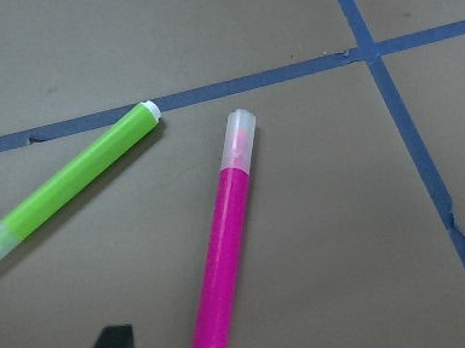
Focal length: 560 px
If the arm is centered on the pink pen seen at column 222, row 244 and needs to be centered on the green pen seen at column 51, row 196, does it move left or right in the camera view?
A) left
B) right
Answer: A) left
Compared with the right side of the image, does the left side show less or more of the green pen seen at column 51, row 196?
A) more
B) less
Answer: A) more
